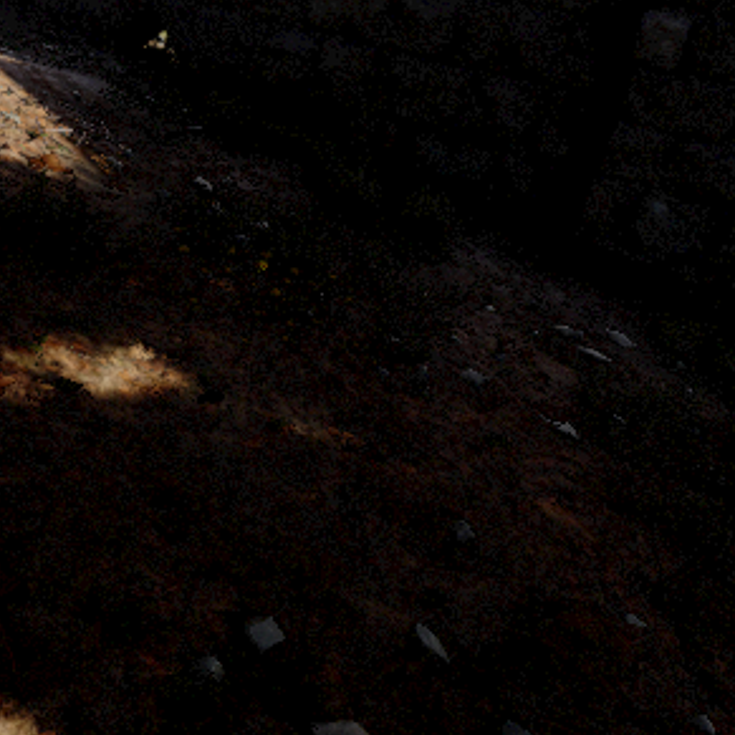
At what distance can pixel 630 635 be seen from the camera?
210 cm

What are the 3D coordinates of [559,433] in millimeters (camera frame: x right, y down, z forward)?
(612, 192, 2960)

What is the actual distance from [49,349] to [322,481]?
2.61ft

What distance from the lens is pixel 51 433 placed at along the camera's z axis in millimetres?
1720

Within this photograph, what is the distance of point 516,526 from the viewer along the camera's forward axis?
238 centimetres

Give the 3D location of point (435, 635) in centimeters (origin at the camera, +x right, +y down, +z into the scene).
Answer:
(12, 54, 187)

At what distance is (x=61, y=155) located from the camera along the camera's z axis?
10.6ft

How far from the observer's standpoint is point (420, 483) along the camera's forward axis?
2369 mm

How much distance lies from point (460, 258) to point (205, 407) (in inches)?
98.3

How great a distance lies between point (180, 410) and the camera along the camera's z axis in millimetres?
2139

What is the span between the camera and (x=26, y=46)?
507 cm

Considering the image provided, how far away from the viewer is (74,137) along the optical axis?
3.45 metres

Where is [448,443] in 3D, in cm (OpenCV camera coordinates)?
(22, 21, 263)

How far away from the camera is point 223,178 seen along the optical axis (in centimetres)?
422
